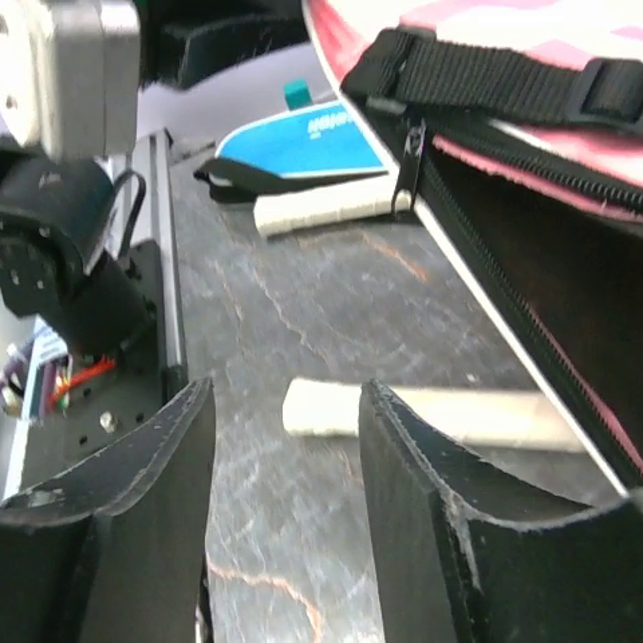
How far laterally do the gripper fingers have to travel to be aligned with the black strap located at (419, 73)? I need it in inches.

For the black strap located at (419, 73): 1.4 inches to the right.

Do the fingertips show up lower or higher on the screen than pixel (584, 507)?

In the photo, the fingertips appear higher than pixel (584, 507).

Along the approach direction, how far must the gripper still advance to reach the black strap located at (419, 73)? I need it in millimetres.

73 millimetres or so.

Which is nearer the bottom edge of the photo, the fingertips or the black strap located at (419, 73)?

The fingertips are closer to the bottom edge than the black strap located at (419, 73).

